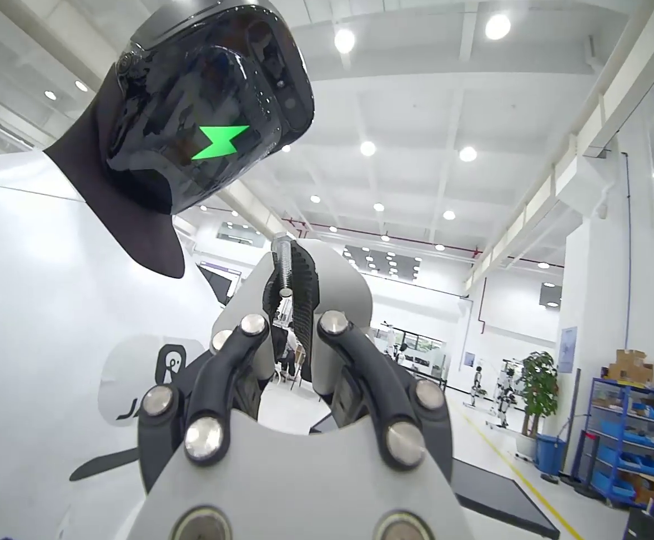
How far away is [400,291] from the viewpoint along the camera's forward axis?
7.604 metres

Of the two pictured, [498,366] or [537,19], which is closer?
[537,19]

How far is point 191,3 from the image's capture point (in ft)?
0.670

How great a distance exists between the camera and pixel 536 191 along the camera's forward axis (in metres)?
5.223

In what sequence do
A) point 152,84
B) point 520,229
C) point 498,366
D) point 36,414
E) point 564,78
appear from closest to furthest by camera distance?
1. point 36,414
2. point 152,84
3. point 564,78
4. point 520,229
5. point 498,366

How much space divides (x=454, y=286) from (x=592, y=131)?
467.8 centimetres

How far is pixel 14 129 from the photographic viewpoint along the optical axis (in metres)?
4.576

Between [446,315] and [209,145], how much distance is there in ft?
25.815

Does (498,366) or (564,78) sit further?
(498,366)

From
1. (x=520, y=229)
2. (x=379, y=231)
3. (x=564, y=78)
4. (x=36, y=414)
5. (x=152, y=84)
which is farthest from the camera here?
(x=379, y=231)

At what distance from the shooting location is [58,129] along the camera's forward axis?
5.147 m

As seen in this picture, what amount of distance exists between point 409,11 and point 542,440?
239.76 inches

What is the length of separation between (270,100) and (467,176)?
20.714ft

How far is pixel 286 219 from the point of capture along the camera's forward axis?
307.66 inches

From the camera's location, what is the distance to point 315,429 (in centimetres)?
90.7

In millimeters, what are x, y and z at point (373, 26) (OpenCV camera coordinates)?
(683, -3595, 3718)

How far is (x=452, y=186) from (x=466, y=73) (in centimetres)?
242.1

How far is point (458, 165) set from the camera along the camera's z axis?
5.381 m

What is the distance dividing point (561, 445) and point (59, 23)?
372.48 inches

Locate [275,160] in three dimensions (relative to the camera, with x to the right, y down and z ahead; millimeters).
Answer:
(-1294, -2586, 6214)

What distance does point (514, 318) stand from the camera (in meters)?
6.927

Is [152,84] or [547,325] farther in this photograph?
[547,325]

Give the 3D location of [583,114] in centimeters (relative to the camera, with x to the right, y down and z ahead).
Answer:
(382.4, -229.0, 379.2)
